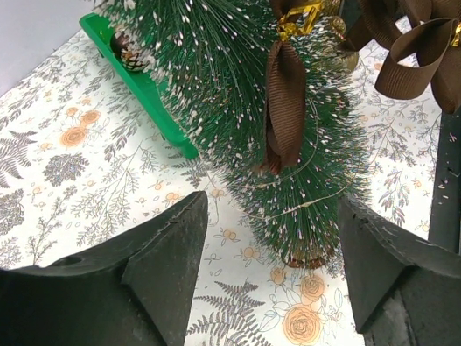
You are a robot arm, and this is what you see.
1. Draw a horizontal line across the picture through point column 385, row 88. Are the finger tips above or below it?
Below
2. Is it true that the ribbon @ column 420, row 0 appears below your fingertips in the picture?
No
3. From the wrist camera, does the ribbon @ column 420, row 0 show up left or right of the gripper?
Right
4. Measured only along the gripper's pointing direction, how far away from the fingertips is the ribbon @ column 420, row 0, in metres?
Around 0.061 metres
